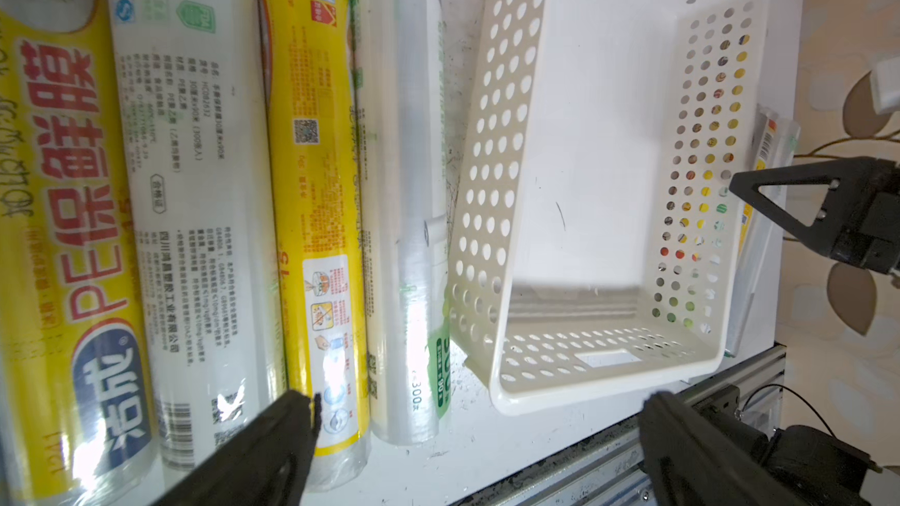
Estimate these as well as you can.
- What's the gripper-frame vertical offset between the gripper's line and the barcode seen at 173,412 in centimetres?
= 4.0 down
- Given the gripper's current pointing direction, how far ahead of the fingertips is the basket seen at 595,238 in centimetres? Number only.
= 21.9
- Lateral offset, tool tip to the basket seen at 595,238 in centimetres?
= 11.0 to the right
- Is the barcode seen at 173,412 leftwards compared to the claw? True or false?
= True
